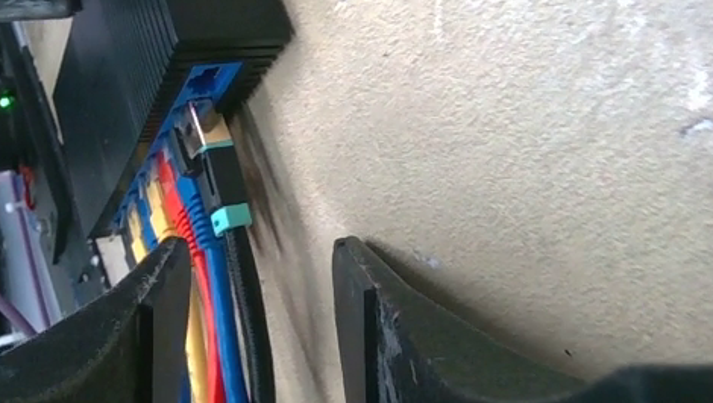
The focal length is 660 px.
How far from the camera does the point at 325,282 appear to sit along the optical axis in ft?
0.547

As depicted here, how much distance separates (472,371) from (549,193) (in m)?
0.040

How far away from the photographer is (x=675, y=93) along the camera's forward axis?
8.8 centimetres

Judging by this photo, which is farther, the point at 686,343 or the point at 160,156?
the point at 160,156

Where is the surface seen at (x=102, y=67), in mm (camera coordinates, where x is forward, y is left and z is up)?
(193, 78, 41)

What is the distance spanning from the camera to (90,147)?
220mm

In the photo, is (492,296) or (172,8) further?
(172,8)

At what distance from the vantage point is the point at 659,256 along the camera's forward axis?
95 millimetres

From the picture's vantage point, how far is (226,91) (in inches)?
6.59

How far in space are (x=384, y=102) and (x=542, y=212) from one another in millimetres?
41

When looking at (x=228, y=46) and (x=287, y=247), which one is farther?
(x=287, y=247)

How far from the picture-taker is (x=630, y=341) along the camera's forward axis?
0.101m

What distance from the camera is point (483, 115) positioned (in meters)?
0.114

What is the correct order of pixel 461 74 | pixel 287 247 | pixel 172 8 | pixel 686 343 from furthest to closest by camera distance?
pixel 287 247 > pixel 172 8 > pixel 461 74 > pixel 686 343

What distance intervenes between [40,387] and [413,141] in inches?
3.32

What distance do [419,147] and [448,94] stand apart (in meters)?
0.013

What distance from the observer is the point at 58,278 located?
0.449m

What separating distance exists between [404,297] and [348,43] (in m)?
0.060

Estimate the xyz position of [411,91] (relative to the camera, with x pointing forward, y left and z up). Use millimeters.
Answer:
(127, -10, 21)

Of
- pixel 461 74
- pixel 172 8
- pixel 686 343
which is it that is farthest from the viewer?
pixel 172 8

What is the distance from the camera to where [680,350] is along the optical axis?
96 millimetres

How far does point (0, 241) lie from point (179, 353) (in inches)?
26.08

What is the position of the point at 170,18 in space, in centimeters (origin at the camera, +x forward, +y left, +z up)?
(14.1, 4.1, 4.1)
